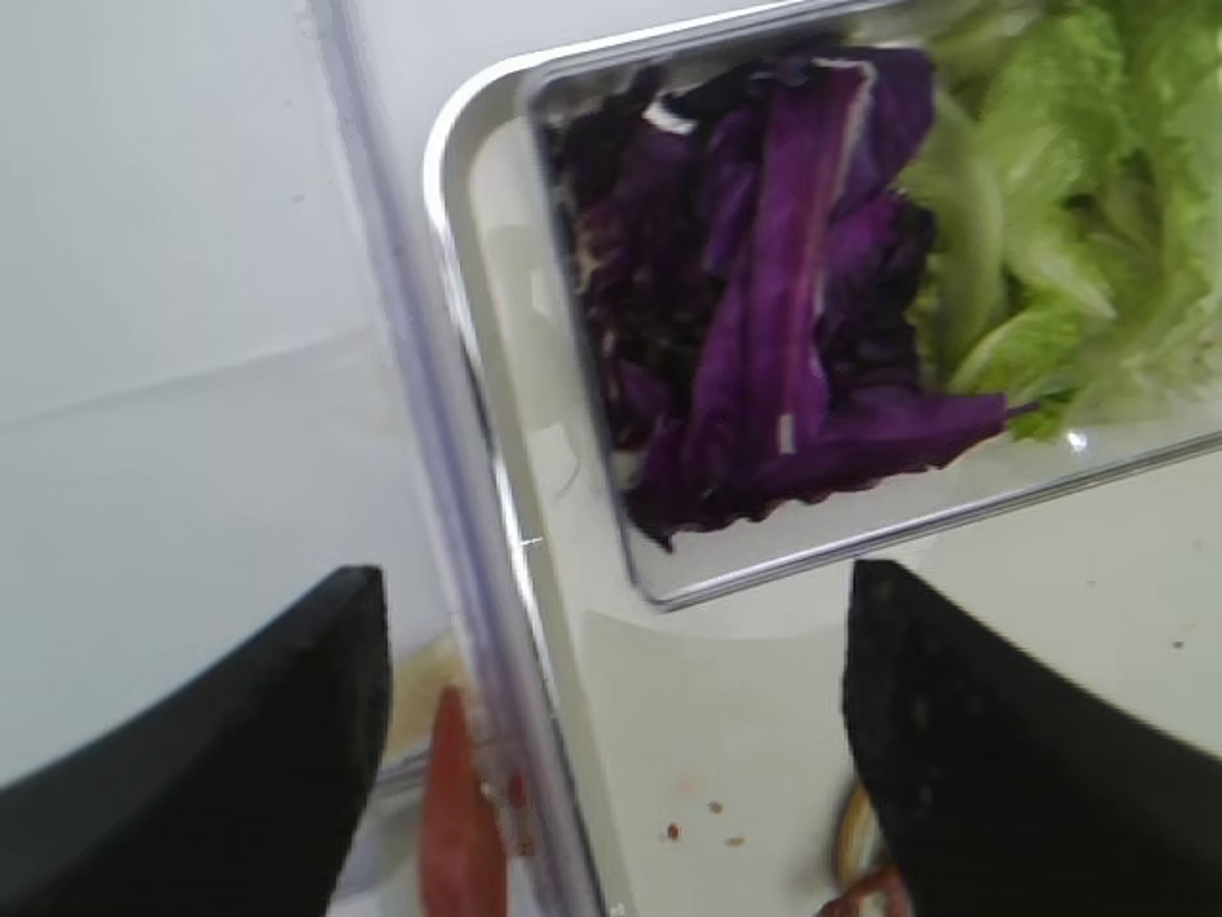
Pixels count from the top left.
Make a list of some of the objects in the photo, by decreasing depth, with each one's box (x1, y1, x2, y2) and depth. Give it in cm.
1. green lettuce: [928, 0, 1044, 111]; 25.9 cm
2. green lettuce: [899, 90, 1006, 378]; 24.4 cm
3. green lettuce: [1096, 164, 1163, 258]; 24.2 cm
4. purple cabbage: [556, 48, 1006, 546]; 23.8 cm
5. green lettuce: [951, 6, 1136, 416]; 23.7 cm
6. red chili pepper: [418, 688, 508, 917]; 23.7 cm
7. green lettuce: [1092, 0, 1222, 401]; 22.9 cm

